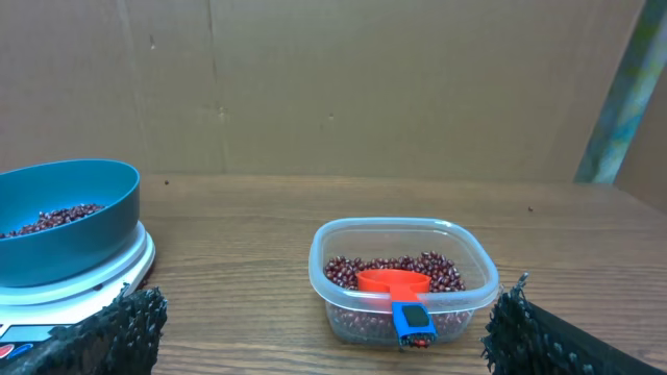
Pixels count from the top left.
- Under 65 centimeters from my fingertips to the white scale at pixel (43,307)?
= Yes
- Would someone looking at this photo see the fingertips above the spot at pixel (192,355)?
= Yes
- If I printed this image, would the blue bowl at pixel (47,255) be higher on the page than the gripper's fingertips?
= Yes
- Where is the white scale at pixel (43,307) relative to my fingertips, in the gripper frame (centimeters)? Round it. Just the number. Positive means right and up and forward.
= -25, -15, 15
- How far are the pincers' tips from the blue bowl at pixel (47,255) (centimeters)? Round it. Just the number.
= 30
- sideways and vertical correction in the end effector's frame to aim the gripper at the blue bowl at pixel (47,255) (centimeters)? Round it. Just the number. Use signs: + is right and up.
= -24, -10
